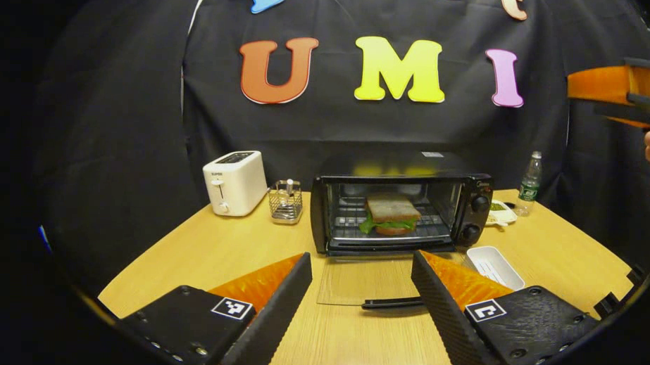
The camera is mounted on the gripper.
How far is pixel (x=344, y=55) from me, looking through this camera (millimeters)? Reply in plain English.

In this image, the depth of pixel (x=344, y=55) is roughly 701 mm.

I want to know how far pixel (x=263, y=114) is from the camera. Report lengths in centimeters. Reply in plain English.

Pixel (x=263, y=114) lies at roughly 79 cm from the camera.

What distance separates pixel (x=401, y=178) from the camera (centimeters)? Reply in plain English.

Relative to the camera, pixel (x=401, y=178) sits at a depth of 36 cm.

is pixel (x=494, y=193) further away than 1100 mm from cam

no

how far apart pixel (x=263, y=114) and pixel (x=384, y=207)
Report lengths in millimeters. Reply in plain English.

The distance from pixel (x=263, y=114) to pixel (x=384, y=207) is 600 mm.

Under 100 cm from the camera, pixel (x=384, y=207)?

yes

